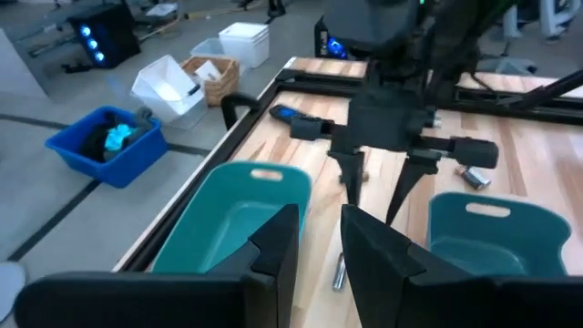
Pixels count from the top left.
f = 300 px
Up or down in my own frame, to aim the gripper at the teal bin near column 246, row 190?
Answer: Down
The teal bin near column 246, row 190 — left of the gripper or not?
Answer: Yes
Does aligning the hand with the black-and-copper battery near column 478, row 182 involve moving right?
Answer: Yes
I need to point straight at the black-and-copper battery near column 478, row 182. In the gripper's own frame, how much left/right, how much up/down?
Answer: Right 10.8 in; down 4.8 in
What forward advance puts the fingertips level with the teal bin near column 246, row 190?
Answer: 12.5 in
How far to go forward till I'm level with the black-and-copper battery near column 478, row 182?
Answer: 12.7 in
